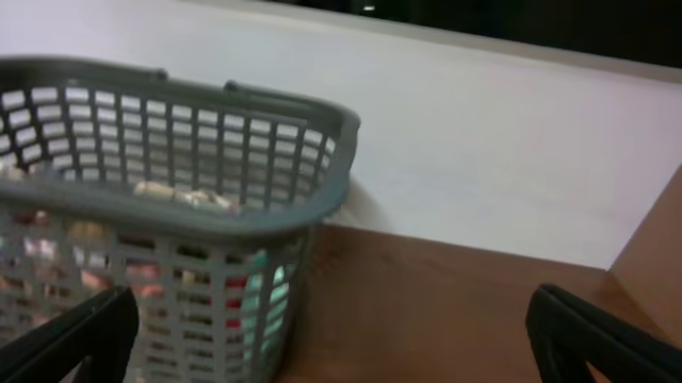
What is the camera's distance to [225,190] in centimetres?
48.9

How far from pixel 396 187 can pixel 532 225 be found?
27.9 cm

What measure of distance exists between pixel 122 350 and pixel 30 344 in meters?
0.029

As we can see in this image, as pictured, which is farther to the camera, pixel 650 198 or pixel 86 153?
pixel 650 198

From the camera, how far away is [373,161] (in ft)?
2.107

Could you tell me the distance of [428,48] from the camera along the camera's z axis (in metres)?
0.544

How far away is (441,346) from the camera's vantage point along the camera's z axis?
47.7 cm

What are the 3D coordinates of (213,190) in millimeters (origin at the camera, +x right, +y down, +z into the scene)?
(-177, 2, 492)

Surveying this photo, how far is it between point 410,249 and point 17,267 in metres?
0.565

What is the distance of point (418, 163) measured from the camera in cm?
63.7

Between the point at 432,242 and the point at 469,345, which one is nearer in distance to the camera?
the point at 469,345

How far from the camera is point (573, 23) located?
0.546 m

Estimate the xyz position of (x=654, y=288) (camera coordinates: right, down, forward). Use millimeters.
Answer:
(554, 173, 599)

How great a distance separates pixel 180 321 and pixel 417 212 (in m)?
0.509

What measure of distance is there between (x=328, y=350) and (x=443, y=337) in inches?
6.66

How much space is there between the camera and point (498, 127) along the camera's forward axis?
592 millimetres

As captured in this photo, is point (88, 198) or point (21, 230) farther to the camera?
point (21, 230)

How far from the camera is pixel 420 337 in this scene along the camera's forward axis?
485mm

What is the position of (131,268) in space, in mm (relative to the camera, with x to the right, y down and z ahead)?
(-145, 55, 241)

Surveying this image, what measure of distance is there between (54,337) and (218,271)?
0.544ft

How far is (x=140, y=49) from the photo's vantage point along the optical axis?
585mm

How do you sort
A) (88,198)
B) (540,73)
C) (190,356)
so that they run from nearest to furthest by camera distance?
(88,198), (190,356), (540,73)

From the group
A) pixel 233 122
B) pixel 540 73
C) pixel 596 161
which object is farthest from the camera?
pixel 596 161
